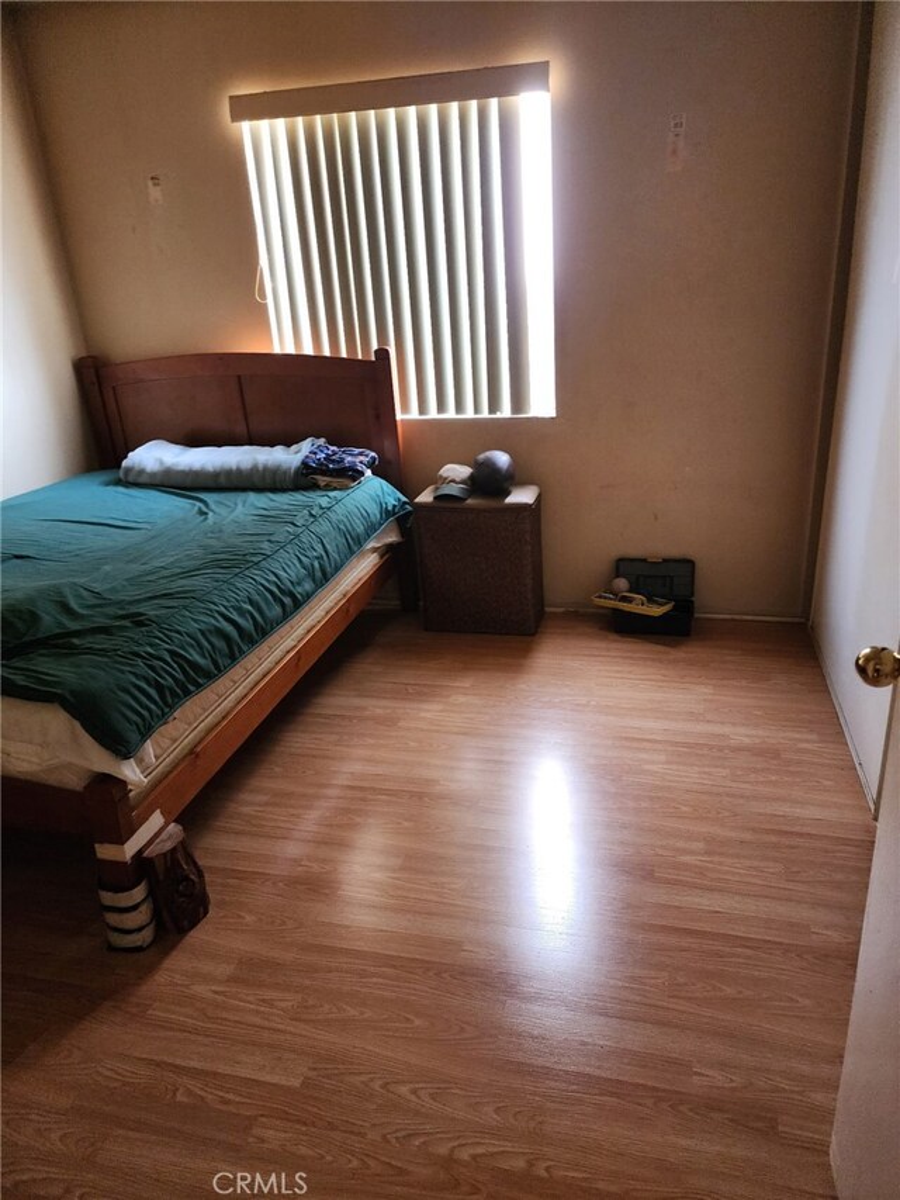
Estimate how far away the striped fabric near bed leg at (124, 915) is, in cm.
177.2
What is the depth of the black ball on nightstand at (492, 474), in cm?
310.0
